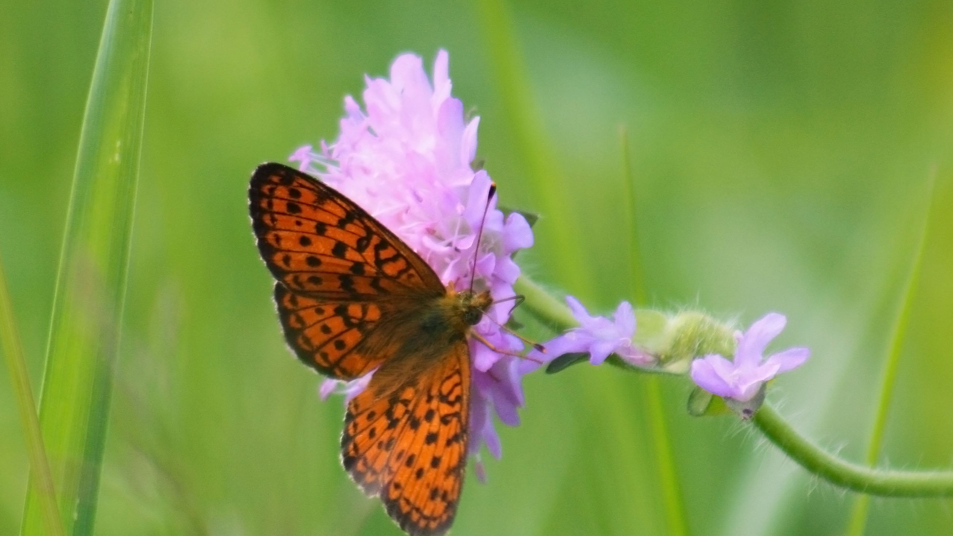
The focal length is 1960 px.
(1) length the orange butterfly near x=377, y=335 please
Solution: The longest visible dimension of the orange butterfly near x=377, y=335 is 0.039 m.
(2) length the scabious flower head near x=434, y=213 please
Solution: The longest visible dimension of the scabious flower head near x=434, y=213 is 0.036 m.
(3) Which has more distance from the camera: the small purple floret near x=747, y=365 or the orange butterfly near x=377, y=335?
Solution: Out of the orange butterfly near x=377, y=335 and the small purple floret near x=747, y=365, the one further from the camera is the orange butterfly.
